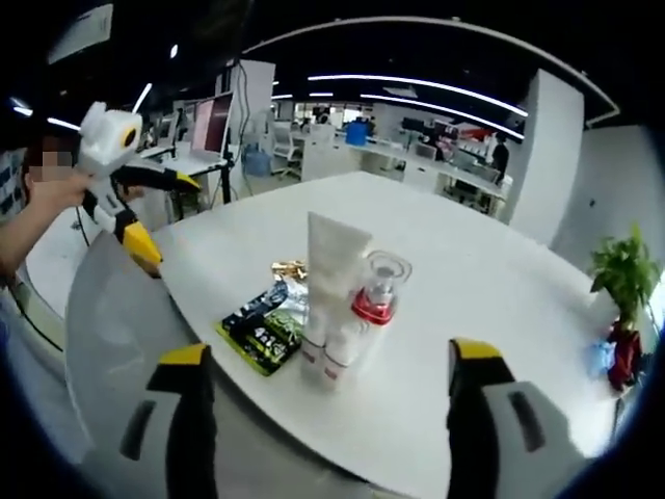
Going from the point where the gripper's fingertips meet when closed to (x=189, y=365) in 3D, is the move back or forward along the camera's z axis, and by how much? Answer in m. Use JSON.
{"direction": "back", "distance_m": 0.055}

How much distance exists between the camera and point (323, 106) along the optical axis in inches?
184.16

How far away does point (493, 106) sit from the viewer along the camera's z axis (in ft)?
9.93

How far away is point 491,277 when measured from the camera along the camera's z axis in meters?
0.45

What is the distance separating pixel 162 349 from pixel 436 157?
3826 millimetres

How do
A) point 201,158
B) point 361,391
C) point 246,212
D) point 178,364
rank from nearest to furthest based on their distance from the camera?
point 178,364 → point 361,391 → point 246,212 → point 201,158

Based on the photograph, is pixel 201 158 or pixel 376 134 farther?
pixel 376 134

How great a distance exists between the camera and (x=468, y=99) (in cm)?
335.1

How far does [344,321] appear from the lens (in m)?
0.18

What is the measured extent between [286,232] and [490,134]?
543.9 cm

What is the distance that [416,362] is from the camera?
10.18 inches

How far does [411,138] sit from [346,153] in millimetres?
2905

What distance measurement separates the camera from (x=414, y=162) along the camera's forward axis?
2.17m

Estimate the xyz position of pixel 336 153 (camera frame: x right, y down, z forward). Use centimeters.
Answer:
(7.3, -126.0, 270.4)

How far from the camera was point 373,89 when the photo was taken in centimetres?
439.2

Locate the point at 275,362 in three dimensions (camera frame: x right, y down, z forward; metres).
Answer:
(-0.069, 0.143, 0.242)

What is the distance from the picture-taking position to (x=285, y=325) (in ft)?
0.96

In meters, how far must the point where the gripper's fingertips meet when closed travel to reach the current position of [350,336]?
0.04

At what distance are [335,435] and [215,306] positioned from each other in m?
0.26

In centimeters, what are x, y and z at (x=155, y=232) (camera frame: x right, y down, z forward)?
(-48.4, -4.4, 45.9)

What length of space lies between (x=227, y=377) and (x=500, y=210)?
318.8 cm

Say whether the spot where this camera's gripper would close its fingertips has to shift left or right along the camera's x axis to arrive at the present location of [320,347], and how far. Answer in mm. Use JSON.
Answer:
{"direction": "left", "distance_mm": 21}

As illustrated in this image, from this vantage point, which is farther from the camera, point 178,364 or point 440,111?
point 440,111

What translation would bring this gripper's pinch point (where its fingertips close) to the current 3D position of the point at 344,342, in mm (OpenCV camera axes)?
(0, 23, 41)

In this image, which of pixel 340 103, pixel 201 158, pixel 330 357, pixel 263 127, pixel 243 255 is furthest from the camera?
pixel 340 103

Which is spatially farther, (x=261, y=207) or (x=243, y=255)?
(x=261, y=207)

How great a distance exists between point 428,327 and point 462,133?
209.70 inches
